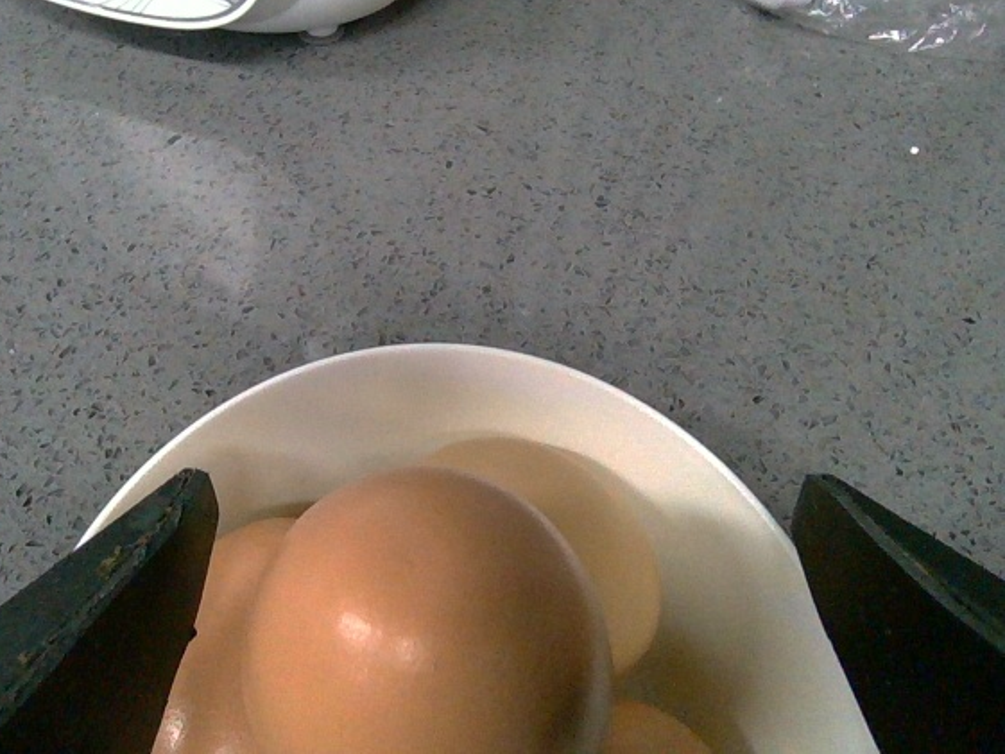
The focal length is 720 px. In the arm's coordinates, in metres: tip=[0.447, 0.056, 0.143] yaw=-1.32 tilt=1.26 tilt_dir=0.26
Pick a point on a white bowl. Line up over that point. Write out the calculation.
White bowl: pixel (740, 663)
Going straight down, the gripper lands at: (473, 644)
Gap right in the picture ≈ 0.041 m
Gap up in the picture ≈ -0.014 m
Picture right, in the arm's axes = (cos(yaw), sin(yaw)) = (cos(-1.32), sin(-1.32)) = (0.248, -0.969)
Picture up, in the arm's axes = (-sin(yaw), cos(yaw)) = (0.969, 0.248)
Move = gap right × picture right + gap up × picture up = 0.041 × (0.248, -0.969) + (-0.014) × (0.969, 0.248) = (-0.003, -0.043) m
Goal = tip + move = (0.447, 0.056) + (-0.003, -0.043) = (0.444, 0.013) m
Distance to move = √((-0.003)² + (-0.043)²) = 0.043 m
Lined up before the move (within 0.02 m)? 0.043 ≥ 0.02, so no
